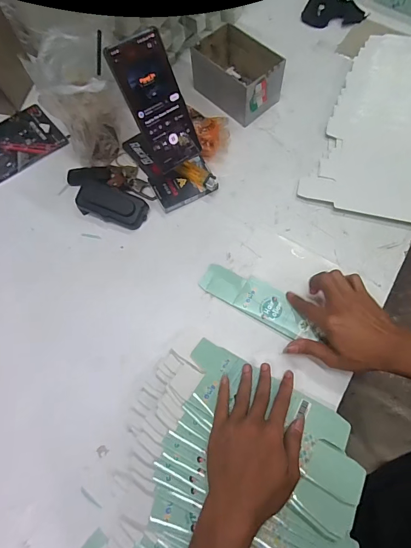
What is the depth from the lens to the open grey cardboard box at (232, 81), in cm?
60.9
